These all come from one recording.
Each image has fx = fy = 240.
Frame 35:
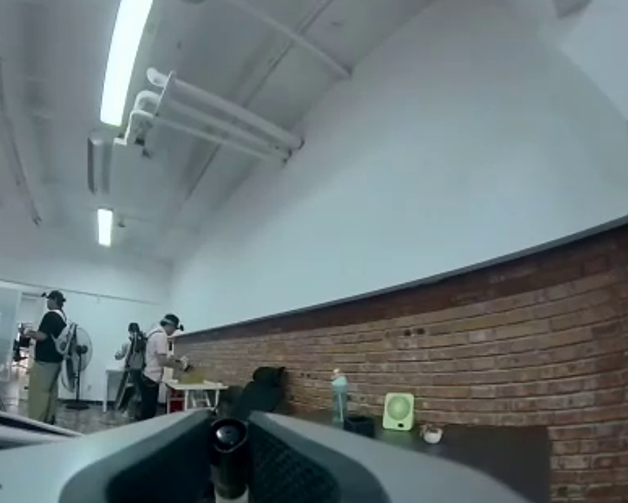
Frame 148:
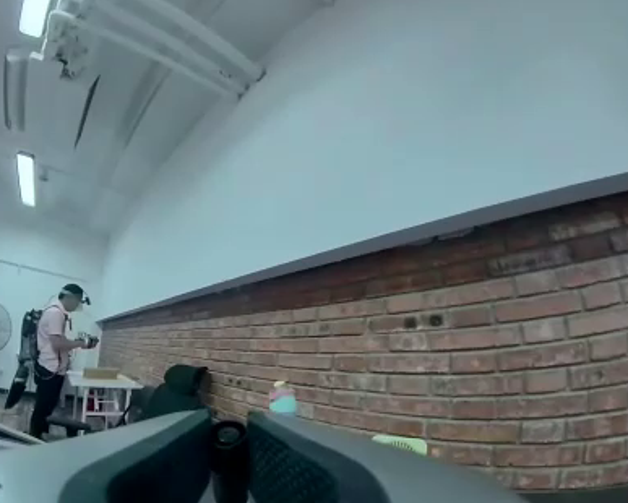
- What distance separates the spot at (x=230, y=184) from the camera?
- It's about 133 cm away.
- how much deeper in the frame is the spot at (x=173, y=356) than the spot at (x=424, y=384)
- It's 78 cm deeper.
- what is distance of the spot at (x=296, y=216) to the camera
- Looks like 95 cm.
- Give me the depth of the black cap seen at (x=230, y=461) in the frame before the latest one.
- 8 cm from the camera.
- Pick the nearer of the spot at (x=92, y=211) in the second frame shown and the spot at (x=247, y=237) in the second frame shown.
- The spot at (x=247, y=237) in the second frame shown sits closer.
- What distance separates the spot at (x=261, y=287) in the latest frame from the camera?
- The spot at (x=261, y=287) in the latest frame sits about 113 cm away.
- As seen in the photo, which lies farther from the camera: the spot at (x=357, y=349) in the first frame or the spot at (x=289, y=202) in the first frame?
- The farther one is the spot at (x=289, y=202) in the first frame.
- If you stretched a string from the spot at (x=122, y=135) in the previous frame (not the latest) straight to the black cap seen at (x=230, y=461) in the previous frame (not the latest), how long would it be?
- Roughly 259 cm in a straight line.
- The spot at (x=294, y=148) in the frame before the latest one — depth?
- The depth is 226 cm.
